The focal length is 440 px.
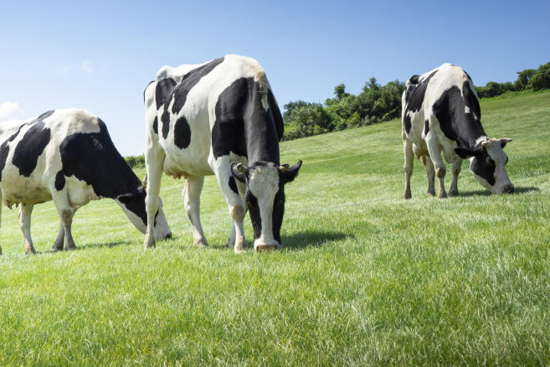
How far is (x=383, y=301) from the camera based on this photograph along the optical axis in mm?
3033

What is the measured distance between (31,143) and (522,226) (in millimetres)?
10666

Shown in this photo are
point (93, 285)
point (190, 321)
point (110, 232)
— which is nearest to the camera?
point (190, 321)

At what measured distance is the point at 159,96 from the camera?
8.28 metres

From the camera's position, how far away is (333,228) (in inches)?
276

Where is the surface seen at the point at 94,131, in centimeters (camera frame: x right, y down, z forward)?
(-436, -126, 1068)

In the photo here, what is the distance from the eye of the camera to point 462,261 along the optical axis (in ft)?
12.7

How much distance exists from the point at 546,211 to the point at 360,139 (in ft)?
133

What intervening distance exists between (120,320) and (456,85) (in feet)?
34.6

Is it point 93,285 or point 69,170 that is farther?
point 69,170

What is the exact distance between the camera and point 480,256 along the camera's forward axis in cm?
397

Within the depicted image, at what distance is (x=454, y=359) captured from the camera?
82.8 inches

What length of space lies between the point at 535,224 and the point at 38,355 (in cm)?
521

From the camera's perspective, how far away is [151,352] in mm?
2474

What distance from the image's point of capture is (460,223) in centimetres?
590

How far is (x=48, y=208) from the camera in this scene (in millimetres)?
31898

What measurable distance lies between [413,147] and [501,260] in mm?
10293

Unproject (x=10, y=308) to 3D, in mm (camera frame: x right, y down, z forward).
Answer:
(-2153, 1019, 3580)

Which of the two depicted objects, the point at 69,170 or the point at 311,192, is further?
the point at 311,192

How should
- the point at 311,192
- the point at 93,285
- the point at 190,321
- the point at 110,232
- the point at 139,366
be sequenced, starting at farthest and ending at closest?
the point at 311,192 → the point at 110,232 → the point at 93,285 → the point at 190,321 → the point at 139,366

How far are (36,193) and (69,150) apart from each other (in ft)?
6.20

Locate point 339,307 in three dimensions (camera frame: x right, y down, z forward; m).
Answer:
(0.44, 0.84, 2.99)

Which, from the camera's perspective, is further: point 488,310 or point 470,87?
point 470,87
